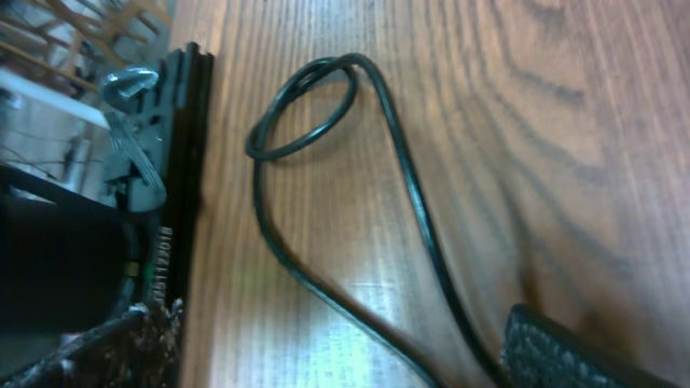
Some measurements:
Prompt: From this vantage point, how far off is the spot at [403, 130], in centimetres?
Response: The depth is 16.1 centimetres.

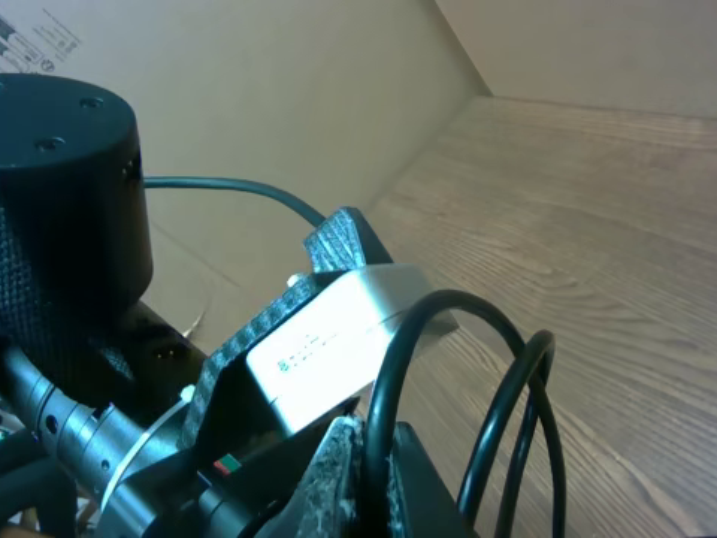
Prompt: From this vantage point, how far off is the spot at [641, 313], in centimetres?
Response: The depth is 46.7 centimetres.

